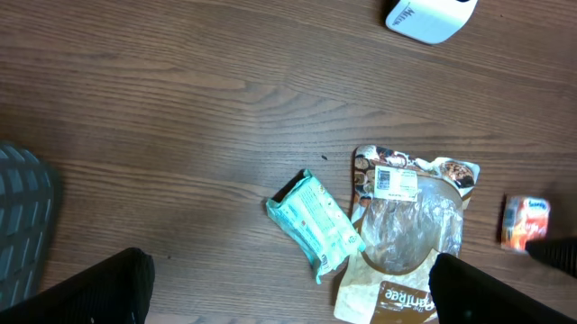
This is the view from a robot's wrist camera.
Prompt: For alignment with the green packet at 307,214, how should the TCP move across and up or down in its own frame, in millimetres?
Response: right by 20 millimetres and down by 130 millimetres

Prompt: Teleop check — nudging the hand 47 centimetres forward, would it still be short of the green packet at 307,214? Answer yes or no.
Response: no

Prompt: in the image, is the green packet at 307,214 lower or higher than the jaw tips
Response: higher

